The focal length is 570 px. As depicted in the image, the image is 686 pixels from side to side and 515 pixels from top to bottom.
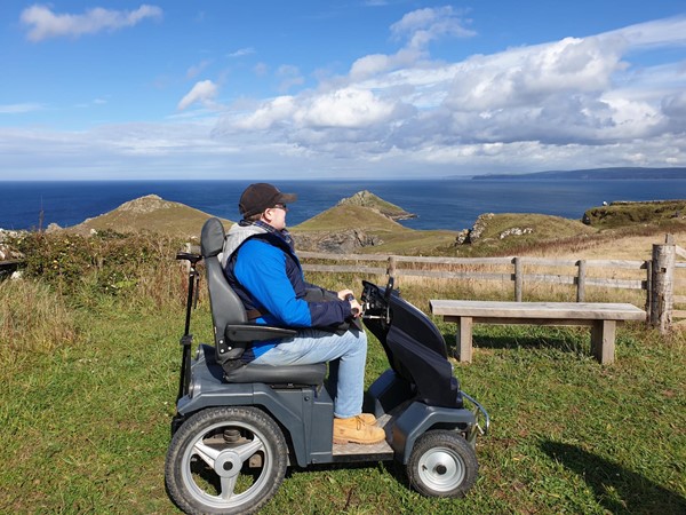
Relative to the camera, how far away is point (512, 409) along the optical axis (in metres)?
5.11

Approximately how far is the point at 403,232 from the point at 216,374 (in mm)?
49654

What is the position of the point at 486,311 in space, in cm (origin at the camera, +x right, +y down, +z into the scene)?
(168, 63, 663)

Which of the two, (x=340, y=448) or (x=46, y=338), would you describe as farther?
(x=46, y=338)

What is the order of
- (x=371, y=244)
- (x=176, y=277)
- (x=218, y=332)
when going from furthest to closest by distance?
(x=371, y=244) > (x=176, y=277) > (x=218, y=332)

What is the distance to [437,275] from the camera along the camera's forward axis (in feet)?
38.9

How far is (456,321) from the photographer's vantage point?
22.2ft

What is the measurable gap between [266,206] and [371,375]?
3.17m

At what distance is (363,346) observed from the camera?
11.6 ft

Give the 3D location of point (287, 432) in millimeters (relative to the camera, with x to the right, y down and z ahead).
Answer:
(-346, 1088, 3541)

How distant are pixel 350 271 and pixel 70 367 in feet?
23.8

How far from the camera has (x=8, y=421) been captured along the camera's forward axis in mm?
4605

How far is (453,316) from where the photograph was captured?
6.75 meters

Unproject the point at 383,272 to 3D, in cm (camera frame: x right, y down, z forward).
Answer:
(86, 33, 1207)

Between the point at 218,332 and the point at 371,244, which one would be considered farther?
the point at 371,244

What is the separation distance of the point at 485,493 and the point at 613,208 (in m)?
53.7

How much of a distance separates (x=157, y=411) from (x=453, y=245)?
28.4m

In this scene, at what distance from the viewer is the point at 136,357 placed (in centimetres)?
649

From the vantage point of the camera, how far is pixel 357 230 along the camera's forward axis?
145 feet

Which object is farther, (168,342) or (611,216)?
(611,216)

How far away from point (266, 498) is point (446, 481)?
1.14m

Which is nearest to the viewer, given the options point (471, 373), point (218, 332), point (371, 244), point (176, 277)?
point (218, 332)

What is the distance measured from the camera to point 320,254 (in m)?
12.6
